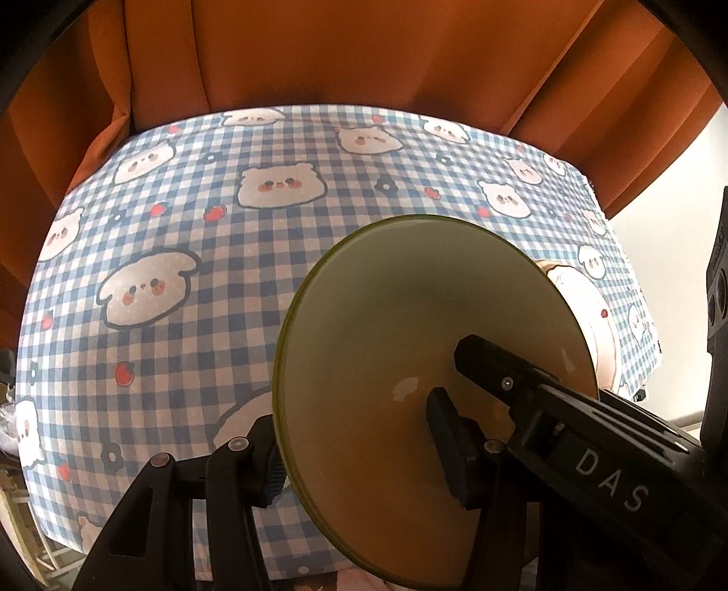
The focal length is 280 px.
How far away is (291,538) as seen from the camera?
16.1 centimetres

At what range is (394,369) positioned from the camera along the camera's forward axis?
119 millimetres

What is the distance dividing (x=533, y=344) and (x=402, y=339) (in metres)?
0.06

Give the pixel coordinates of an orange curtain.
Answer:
(364, 59)

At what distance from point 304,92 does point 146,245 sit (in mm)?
346

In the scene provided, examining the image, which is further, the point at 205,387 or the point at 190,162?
the point at 190,162

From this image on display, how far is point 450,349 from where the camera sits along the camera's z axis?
0.13 metres

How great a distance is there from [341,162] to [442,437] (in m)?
0.34

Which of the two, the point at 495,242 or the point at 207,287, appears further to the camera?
the point at 207,287

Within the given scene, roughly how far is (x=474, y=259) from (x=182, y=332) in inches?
8.80

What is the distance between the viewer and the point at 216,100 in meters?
0.30

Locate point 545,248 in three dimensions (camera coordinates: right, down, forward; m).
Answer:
(0.277, -0.107, 0.361)

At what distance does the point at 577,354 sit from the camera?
0.10 meters

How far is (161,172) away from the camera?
0.26 metres

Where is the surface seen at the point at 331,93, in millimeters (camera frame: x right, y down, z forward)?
(-60, -376, 358)

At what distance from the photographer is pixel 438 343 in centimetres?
12.7

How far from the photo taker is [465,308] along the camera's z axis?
0.13m

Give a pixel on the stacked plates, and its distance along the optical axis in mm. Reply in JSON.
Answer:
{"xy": [587, 314], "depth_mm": 282}

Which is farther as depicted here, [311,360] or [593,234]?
[593,234]
